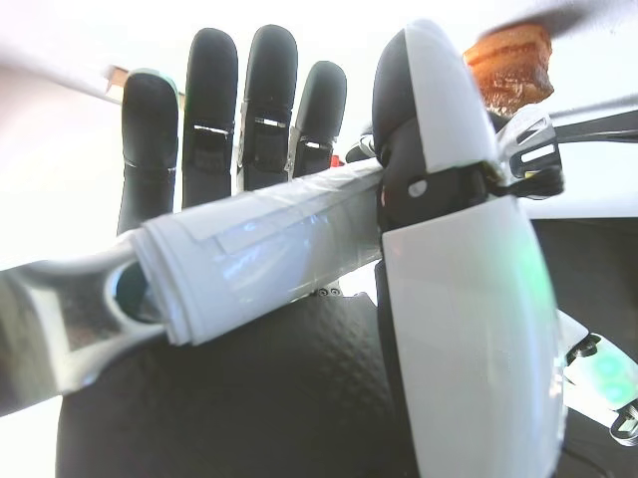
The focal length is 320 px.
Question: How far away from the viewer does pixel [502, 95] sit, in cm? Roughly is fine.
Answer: around 17 cm

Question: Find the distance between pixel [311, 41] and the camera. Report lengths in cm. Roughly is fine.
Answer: around 20 cm

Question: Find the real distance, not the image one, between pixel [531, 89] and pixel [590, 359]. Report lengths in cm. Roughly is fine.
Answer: around 19 cm

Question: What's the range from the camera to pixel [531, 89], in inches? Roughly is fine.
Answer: around 6 in

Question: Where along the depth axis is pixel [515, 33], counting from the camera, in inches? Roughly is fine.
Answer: around 6 in

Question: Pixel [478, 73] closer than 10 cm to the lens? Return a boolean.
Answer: false

